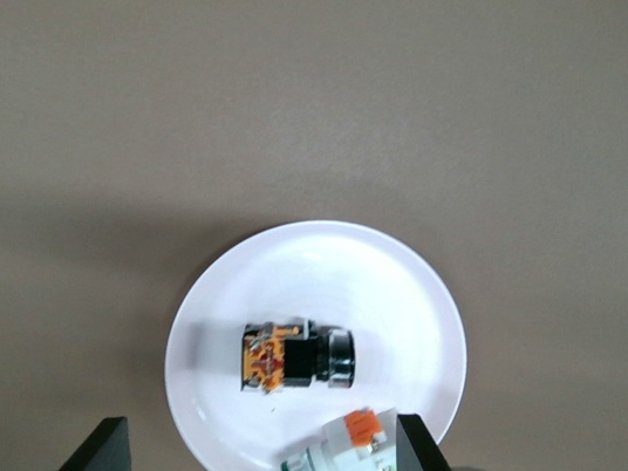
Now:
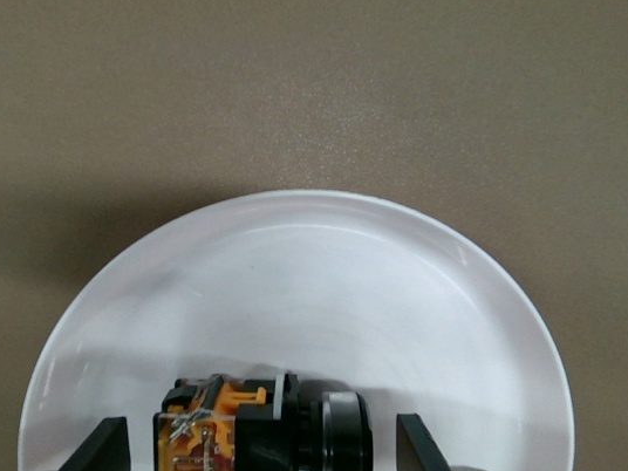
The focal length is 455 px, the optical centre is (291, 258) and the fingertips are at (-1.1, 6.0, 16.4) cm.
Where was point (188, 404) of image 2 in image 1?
[256, 334]
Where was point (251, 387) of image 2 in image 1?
[289, 326]
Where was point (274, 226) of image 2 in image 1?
[302, 239]
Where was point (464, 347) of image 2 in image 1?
[407, 307]
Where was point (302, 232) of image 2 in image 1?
[318, 243]
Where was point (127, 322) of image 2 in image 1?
[220, 291]
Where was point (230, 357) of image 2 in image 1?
[277, 311]
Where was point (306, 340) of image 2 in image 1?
[319, 302]
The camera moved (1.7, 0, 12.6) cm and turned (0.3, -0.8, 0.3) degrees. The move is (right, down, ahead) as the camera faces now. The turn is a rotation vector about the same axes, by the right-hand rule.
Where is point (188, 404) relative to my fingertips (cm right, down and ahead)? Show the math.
Same point in image 1: (256, 334)
Lens distortion: small
Without the rotation = (256, 334) rotated by (-0.3, 0.8, -0.3) degrees = (263, 337)
Shift in x = 263 − 188 = 75 px
Pixels from centre = 263 − 291 = -28 px
Depth = (focal length × move right − pixels from centre × move ahead) ÷ shift = (455 × 1.7 − (-28) × 12.6) ÷ 75 = (773.5 − (-352.8)) ÷ 75 = 1126.3 ÷ 75 = 15.0 cm
Right of the camera = (x − centre x) × depth ÷ focal length = (188 − 291) × 15.0 ÷ 455 = -3.4 cm
Down from the camera = (y − centre y) × depth ÷ focal length = (404 − 258) × 15.0 ÷ 455 = 4.8 cm
Offset = (right, down, depth) − fingertips = (-3.4, 4.8, 15.0) − (-1.1, 6.0, 16.4) = (-2.3, -1.2, -1.4) cm
Would the fingertips close on that exact spot? maybe
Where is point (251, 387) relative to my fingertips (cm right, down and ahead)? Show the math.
Same point in image 1: (289, 326)
Lens distortion: small
Without the rotation = (289, 326) rotated by (-0.3, 0.8, -0.3) degrees = (296, 328)
Shift in y = 328 − 387 = -59 px
Pixels from centre = 328 − 258 = 70 px
Depth = (focal length × move down − pixels from centre × move ahead) ÷ shift = (455 × 0 − 70 × 12.6) ÷ (-59) = (0 − 882) ÷ (-59) = -882 ÷ (-59) = 14.9 cm
Right of the camera = (x − centre x) × depth ÷ focal length = (251 − 291) × 14.9 ÷ 455 = -1.3 cm
Down from the camera = (y − centre y) × depth ÷ focal length = (387 − 258) × 14.9 ÷ 455 = 4.2 cm
Offset = (right, down, depth) − fingertips = (-1.3, 4.2, 14.9) − (-1.1, 6.0, 16.4) = (-0.2, -1.8, -1.5) cm
Would the fingertips close on that exact spot? no
